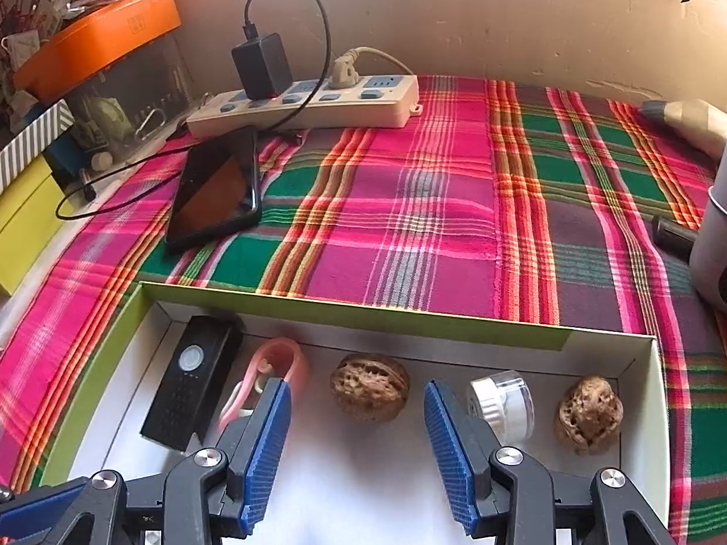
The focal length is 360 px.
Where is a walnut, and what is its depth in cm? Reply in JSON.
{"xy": [368, 384], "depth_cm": 12.7}
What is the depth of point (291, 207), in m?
0.235
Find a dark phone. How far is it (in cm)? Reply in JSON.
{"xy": [217, 200], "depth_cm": 24.7}
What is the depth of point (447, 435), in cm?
9.0
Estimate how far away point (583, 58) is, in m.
0.291
